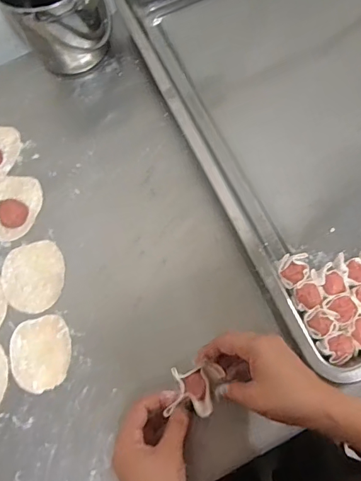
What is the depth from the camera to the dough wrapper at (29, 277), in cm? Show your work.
Edge pixels: (35, 242), (34, 314)
True span parallel to the image plane: about 8.7 cm
Apparent span = sqrt((35 - 34)^2 + (314 - 242)^2) = 72 px
Focal length: about 450 px
Distance from the camera = focal length * true span / apparent span = 450 * 8.7 / 72 = 54.4 cm
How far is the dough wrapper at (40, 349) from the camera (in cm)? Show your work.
Edge pixels: (40, 316), (40, 394)
True span parallel to the image plane: about 8.6 cm
Apparent span = 394 - 316 = 78 px
Distance from the camera = focal length * true span / apparent span = 450 * 8.6 / 78 = 49.6 cm
